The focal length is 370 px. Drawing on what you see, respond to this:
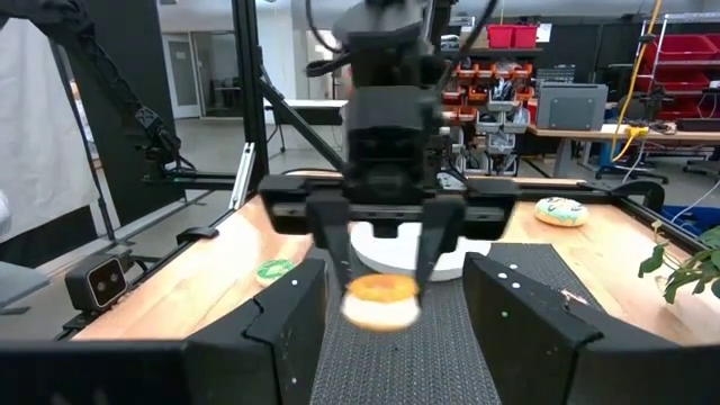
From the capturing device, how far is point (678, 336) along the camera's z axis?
357 millimetres

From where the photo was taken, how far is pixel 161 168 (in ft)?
2.65

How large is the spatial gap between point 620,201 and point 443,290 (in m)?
0.48

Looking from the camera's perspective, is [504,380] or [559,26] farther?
[559,26]

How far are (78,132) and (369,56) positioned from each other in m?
2.41

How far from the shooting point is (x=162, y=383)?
0.04 meters

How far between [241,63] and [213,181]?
26.7cm

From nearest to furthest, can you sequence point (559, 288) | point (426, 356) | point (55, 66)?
point (426, 356) < point (559, 288) < point (55, 66)

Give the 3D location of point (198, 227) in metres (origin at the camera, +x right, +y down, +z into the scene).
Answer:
(-0.263, 0.036, 0.591)

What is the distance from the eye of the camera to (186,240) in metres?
0.57

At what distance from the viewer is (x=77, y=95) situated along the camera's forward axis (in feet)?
6.77

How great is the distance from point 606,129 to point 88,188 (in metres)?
3.02

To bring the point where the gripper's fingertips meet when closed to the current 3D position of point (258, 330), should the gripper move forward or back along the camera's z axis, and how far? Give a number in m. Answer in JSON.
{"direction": "back", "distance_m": 0.048}

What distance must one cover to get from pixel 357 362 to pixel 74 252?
2.46 meters

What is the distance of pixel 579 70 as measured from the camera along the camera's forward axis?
3.63m

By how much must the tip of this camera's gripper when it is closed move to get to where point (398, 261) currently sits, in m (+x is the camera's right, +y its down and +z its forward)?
(0.036, 0.051, 0.349)

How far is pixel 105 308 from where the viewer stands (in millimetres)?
392

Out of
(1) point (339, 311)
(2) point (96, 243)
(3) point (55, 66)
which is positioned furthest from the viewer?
(2) point (96, 243)

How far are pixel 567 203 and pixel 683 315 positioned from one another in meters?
0.27

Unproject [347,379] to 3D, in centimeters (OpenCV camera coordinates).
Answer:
(-1.2, 14.6, 30.7)

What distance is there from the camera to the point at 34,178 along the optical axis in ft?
6.07

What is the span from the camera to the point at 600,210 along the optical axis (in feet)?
2.21

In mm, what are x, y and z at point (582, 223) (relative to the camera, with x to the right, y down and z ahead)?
(366, 30, 605)

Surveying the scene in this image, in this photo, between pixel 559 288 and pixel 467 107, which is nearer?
pixel 559 288

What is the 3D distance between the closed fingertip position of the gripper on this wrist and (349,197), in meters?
0.16

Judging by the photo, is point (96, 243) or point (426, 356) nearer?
point (426, 356)

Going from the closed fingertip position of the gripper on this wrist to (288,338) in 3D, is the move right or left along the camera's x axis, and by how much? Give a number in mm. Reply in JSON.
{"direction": "left", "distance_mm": 24}
